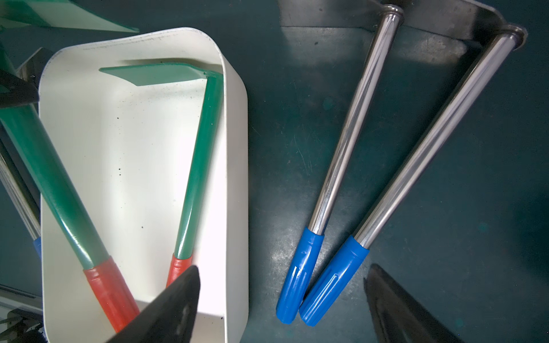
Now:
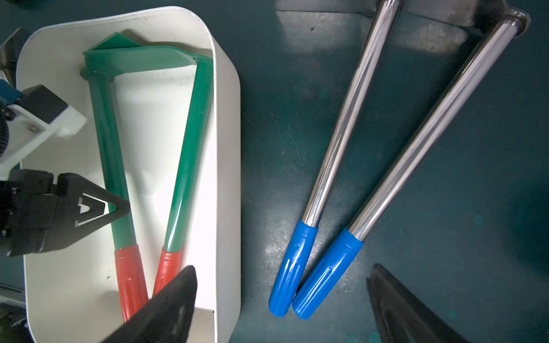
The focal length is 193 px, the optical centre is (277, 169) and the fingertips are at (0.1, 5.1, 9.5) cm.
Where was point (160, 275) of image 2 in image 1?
[170, 282]
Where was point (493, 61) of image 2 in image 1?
[493, 73]
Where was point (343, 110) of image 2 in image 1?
[347, 121]
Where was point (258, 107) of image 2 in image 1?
[265, 118]
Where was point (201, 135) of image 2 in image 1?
[211, 145]
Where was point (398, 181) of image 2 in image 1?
[402, 189]
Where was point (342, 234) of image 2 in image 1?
[348, 241]
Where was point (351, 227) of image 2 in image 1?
[356, 234]
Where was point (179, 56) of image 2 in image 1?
[190, 71]
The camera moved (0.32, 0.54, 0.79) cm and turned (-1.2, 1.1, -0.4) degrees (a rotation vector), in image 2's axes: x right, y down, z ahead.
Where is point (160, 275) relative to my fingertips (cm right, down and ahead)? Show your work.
In image 1: (170, 282)
Lens distortion: small
Without the rotation = (170, 282) rotated by (1.2, -1.1, 0.4) degrees = (166, 277)
Parallax in x = 166 - 160 = 6 px, too small to triangulate
Estimated depth ≈ 25.7 cm
Right of the camera ≈ -15.7 cm
Down from the camera ≈ 13.3 cm
From the fingertips = (right, down, depth) - fingertips = (-15.7, 13.3, 25.7) - (0.1, 5.1, 9.5) = (-15.8, 8.2, 16.2) cm
Between the fingers? no
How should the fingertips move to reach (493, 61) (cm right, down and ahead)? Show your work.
In image 1: (493, 73)
Lens distortion: small
Without the rotation = (493, 73) rotated by (1.2, -1.1, 0.4) degrees = (488, 71)
Parallax in y = 71 - 61 = 10 px
Pixels from centre = 71 - 169 = -98 px
Depth = (focal length × move down - pixels from centre × move ahead) / parallax = (193 × 0.54 - (-98) × 0.79) / 10 = (104.22 - (-77.42)) / 10 = 181.64 / 10 = 18.2 cm
Right of the camera ≈ 20.6 cm
Down from the camera ≈ -9.5 cm
From the fingertips = (right, down, depth) - fingertips = (20.6, -9.5, 18.2) - (0.1, 5.1, 9.5) = (20.5, -14.6, 8.7) cm
Between the fingers? no
